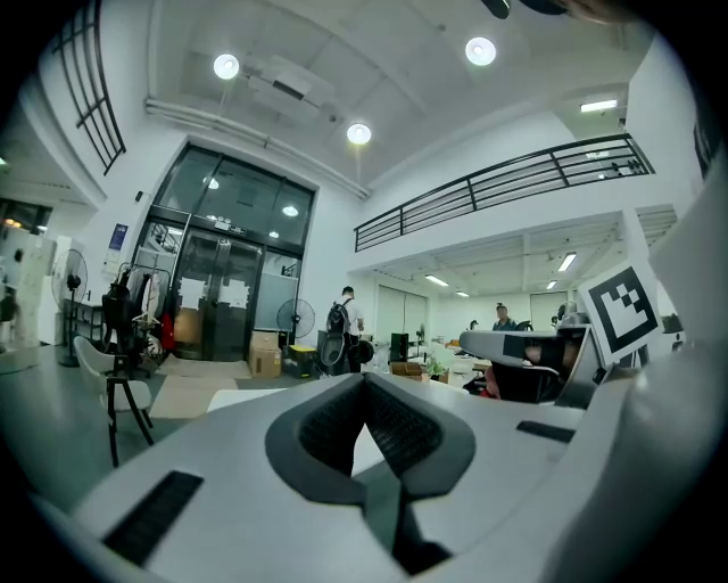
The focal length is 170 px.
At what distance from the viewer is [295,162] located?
12.621ft

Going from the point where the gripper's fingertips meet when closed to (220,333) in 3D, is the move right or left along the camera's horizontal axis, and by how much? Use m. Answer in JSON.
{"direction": "left", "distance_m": 2.883}

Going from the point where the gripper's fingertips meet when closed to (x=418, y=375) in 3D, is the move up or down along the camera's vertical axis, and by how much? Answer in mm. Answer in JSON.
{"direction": "down", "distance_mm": 494}

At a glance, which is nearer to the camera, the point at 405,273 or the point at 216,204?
the point at 216,204

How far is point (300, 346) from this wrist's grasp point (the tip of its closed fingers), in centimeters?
344.6

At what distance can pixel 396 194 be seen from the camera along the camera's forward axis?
13.670 ft

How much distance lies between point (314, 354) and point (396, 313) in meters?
3.924

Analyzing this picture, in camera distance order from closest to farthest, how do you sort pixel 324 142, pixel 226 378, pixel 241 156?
pixel 226 378
pixel 241 156
pixel 324 142

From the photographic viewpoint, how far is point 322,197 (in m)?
4.434

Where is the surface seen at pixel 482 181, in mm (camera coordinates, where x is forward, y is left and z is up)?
(2461, -2196, 1961)

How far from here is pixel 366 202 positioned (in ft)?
16.760

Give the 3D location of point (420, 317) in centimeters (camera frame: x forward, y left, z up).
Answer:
(727.2, -254.2, -121.8)

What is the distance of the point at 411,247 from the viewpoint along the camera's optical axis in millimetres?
3249

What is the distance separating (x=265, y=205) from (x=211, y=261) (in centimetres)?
187.7

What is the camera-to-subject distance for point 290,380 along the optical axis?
2651 mm

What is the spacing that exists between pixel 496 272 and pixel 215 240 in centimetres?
695.8

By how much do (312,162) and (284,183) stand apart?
3.144 ft

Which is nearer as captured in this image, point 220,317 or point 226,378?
point 226,378

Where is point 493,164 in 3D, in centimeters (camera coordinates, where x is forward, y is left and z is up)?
(233.3, -243.9, 232.7)

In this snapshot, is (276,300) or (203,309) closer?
(203,309)

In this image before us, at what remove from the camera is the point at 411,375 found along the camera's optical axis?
101.7cm

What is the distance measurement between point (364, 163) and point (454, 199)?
117.09 inches

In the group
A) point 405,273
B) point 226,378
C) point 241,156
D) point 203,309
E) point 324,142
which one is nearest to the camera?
point 226,378

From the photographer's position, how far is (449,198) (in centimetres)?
295.4

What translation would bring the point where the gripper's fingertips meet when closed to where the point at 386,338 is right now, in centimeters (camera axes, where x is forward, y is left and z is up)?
(566.8, -82.0, -165.2)

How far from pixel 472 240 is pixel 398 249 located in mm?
1471

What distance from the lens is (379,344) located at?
4.564 metres
